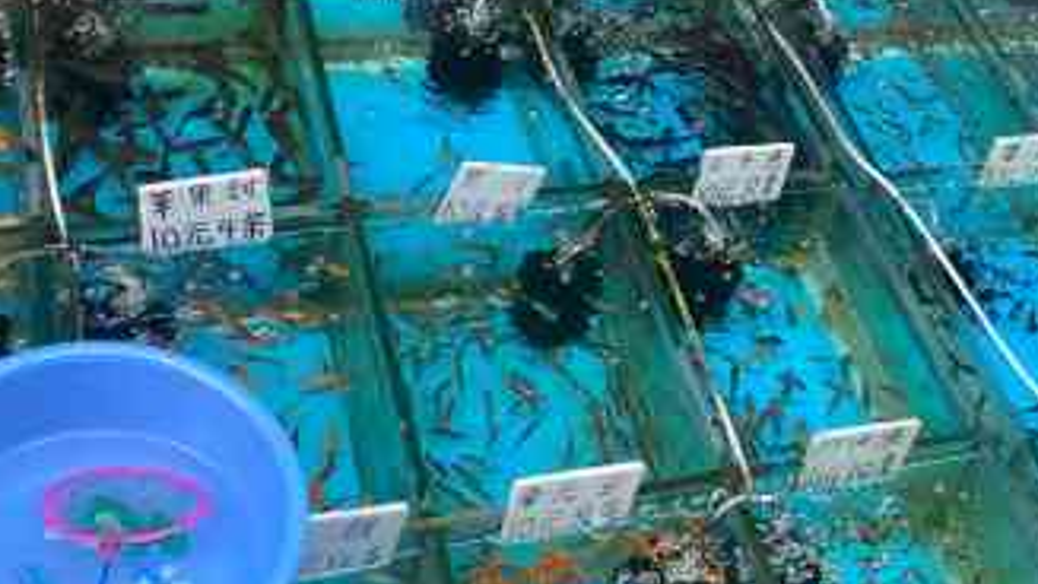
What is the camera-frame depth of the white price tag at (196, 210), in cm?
241.8
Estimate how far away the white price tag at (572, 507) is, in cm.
221.1
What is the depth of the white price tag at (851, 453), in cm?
237.7
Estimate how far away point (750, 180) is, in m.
2.738
